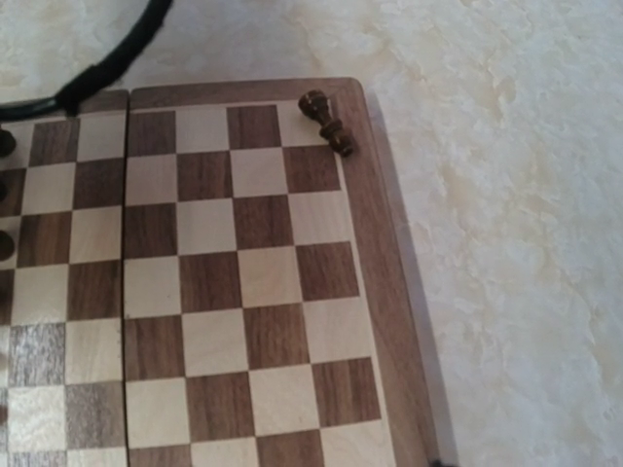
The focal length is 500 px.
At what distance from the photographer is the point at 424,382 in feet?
0.769

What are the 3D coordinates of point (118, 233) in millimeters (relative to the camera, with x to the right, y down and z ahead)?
(-98, 0, 249)

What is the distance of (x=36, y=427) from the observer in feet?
0.676

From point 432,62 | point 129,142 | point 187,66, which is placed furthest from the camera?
point 432,62

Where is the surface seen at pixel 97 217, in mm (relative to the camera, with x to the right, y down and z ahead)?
(-111, -9, 252)

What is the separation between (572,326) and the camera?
27.9 centimetres

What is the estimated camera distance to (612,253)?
30.3 cm

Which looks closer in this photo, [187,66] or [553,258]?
[553,258]

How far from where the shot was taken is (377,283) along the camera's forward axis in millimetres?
253

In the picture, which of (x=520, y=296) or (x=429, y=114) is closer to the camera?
(x=520, y=296)

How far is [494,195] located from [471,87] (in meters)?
0.091

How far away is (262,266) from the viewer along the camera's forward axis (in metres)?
0.251

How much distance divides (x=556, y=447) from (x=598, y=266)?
122 mm

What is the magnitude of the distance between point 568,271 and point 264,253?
0.193 meters

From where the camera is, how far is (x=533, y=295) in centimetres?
28.6

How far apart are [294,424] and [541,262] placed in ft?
0.607

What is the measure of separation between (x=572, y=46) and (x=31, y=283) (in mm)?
443

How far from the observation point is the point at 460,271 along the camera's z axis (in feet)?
0.942

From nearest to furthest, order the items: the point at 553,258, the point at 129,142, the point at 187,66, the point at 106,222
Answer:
the point at 106,222, the point at 129,142, the point at 553,258, the point at 187,66

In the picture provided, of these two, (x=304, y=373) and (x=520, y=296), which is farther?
(x=520, y=296)

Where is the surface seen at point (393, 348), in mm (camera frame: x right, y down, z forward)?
(43, 57, 240)

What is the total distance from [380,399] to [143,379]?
0.367 ft

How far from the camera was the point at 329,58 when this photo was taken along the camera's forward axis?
346mm
